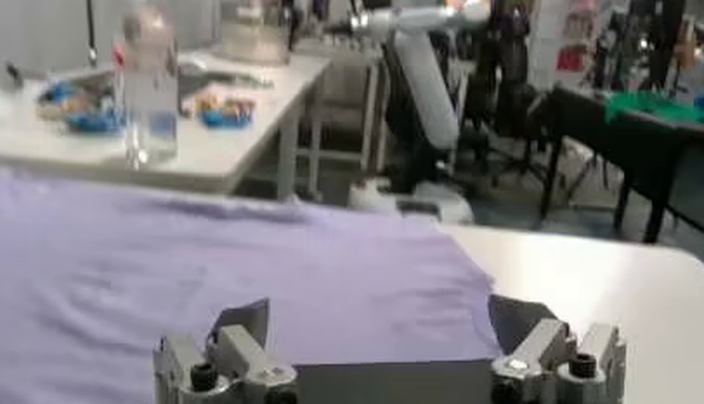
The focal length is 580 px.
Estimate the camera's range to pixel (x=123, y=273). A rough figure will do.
0.5 metres

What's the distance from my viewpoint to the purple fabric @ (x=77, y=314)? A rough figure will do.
0.4 metres

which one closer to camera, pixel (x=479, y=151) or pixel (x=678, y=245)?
pixel (x=678, y=245)

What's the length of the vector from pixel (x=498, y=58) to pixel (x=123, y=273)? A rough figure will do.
3.7 metres

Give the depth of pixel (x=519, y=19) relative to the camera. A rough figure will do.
4.0 metres

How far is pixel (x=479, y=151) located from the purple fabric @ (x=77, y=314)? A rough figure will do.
3.6 metres

